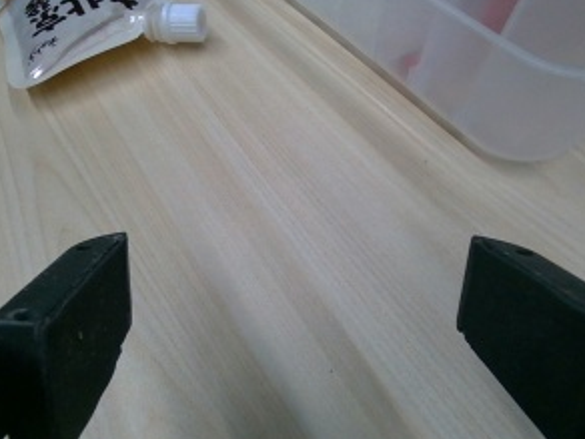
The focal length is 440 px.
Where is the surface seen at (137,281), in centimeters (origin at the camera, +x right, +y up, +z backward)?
(-5.6, -2.2, -15.2)

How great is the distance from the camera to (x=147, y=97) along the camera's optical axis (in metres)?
0.204

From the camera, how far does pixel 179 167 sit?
18.1 centimetres

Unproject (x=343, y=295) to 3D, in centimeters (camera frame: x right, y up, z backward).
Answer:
(1.7, -2.6, -15.1)

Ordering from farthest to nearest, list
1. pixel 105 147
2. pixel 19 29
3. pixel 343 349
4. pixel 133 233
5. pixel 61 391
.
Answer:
1. pixel 19 29
2. pixel 105 147
3. pixel 133 233
4. pixel 343 349
5. pixel 61 391

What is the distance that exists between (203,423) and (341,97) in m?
0.148

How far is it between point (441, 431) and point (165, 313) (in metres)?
0.093

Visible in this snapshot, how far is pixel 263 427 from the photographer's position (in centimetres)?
12.8

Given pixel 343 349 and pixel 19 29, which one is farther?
pixel 19 29

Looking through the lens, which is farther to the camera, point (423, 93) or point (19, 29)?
point (19, 29)

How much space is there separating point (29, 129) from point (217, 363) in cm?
14.4

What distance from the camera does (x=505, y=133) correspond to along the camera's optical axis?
0.164 m

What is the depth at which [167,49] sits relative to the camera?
0.733 feet

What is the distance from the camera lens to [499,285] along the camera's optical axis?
8.7 cm

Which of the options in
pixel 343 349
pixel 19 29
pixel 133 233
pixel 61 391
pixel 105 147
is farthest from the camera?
pixel 19 29

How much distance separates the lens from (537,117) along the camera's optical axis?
0.152 m

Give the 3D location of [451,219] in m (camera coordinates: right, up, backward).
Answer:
(0.059, 0.000, -0.168)

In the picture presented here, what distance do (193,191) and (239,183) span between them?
1.9 cm

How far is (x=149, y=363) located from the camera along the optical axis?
137mm

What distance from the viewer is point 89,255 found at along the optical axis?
0.257 feet

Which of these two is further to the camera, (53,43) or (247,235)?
(53,43)

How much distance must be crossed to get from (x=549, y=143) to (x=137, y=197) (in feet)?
0.510

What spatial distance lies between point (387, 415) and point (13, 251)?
146 millimetres
